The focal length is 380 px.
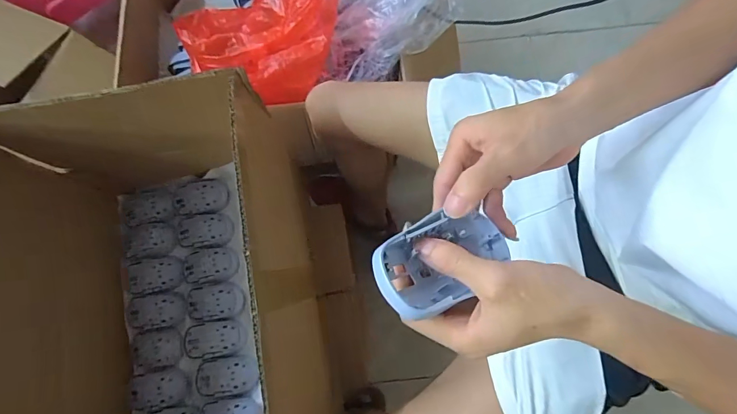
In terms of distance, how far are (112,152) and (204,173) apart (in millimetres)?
159

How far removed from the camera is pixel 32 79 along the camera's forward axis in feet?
2.50

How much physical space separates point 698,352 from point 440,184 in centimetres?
19.3

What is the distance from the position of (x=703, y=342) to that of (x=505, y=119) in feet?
0.62

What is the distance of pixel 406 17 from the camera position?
64.6 centimetres

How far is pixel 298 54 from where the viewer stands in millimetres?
609

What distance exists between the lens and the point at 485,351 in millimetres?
246

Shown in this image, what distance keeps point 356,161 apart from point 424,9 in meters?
0.28

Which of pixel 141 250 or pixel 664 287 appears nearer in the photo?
pixel 664 287

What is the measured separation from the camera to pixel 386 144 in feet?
1.84

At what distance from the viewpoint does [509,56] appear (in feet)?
3.67

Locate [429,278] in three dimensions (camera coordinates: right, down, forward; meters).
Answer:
(0.044, 0.052, 0.277)

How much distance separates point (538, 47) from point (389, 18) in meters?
0.65

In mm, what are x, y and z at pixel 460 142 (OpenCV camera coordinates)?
(70, -49, 291)

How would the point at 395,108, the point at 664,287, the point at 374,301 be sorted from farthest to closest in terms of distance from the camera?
the point at 374,301, the point at 395,108, the point at 664,287

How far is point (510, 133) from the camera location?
0.889 feet

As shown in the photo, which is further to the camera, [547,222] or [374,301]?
[374,301]

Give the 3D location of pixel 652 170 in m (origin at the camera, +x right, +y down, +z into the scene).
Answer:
(0.244, -0.031, 0.331)

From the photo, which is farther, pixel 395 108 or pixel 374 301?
pixel 374 301

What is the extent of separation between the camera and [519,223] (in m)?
0.46

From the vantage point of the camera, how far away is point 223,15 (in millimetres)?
717

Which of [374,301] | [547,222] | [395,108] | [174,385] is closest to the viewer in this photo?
[547,222]

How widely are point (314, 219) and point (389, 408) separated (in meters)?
0.48
